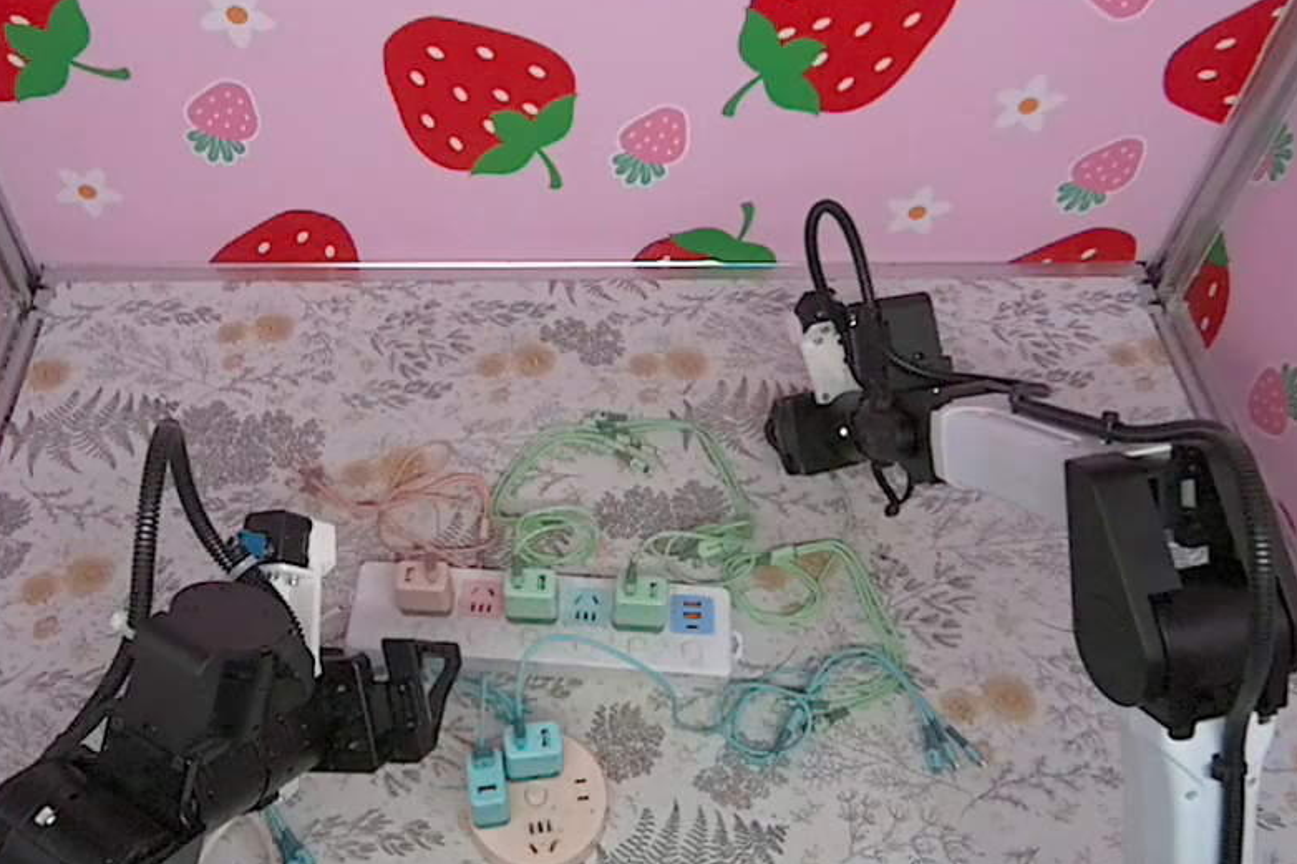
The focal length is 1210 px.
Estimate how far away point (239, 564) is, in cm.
64.7
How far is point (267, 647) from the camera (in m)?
0.570
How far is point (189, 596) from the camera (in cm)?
58.2
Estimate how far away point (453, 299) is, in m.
1.226
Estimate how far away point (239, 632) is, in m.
0.567
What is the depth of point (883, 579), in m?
1.017
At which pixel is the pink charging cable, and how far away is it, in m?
(433, 513), 1.061 m
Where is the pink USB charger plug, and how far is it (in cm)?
(422, 584), 92.3 cm
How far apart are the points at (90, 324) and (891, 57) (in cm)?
80.6
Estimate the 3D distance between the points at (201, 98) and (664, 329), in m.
0.491
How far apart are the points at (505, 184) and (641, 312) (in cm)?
18.6
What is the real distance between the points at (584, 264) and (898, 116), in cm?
35.4
